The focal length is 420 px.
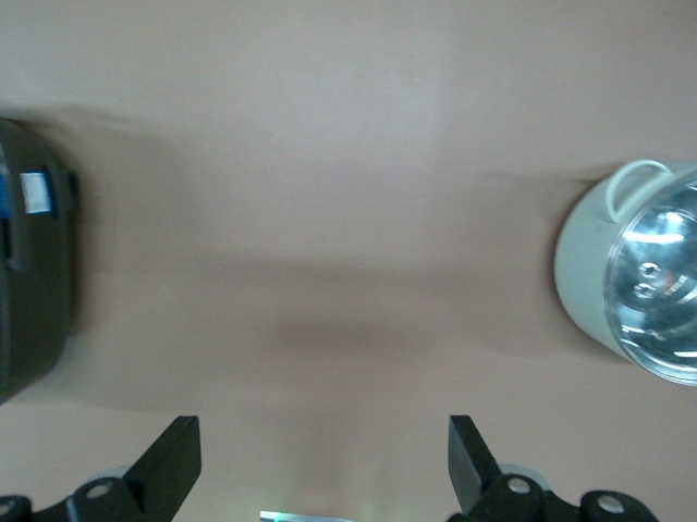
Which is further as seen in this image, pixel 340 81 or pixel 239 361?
pixel 239 361

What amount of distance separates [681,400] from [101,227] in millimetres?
852

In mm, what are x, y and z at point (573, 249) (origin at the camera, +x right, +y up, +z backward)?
(265, 19, -501)

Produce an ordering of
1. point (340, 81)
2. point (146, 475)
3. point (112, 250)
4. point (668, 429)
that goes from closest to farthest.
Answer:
1. point (146, 475)
2. point (340, 81)
3. point (112, 250)
4. point (668, 429)

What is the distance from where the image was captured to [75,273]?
57.9 cm

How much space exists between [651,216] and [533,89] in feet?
0.681

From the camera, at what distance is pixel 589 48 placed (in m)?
0.511

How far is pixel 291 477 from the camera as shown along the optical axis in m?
0.641

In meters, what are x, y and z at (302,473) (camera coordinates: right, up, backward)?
(-0.076, -0.317, -0.639)

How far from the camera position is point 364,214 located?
0.557 m

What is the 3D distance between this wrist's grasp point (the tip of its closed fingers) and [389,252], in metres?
0.415

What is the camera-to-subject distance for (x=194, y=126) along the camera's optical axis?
53.7 centimetres

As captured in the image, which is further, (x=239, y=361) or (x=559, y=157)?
(x=239, y=361)

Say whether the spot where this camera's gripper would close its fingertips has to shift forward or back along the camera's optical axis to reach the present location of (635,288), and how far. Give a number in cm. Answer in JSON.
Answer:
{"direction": "forward", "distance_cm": 27.6}

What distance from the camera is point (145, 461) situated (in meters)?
0.116

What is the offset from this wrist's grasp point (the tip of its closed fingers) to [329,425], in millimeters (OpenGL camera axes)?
(-23, -174, -458)

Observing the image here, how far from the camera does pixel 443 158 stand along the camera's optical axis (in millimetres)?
541

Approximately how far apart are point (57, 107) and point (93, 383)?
1.260 ft

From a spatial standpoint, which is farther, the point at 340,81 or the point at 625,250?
the point at 340,81

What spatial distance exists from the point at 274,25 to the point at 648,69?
461 millimetres

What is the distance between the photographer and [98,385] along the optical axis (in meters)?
0.615

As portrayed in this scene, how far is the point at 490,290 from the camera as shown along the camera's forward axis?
57.6 cm

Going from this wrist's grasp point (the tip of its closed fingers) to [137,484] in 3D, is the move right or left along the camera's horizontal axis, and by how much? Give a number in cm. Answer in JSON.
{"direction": "left", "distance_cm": 4.8}

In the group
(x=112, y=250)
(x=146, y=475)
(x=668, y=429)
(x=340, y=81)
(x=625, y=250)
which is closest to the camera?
(x=146, y=475)

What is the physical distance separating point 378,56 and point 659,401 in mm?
623

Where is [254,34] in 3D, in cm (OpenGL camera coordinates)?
(-12.0, 28.4, -51.3)

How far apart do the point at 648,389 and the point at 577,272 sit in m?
0.264
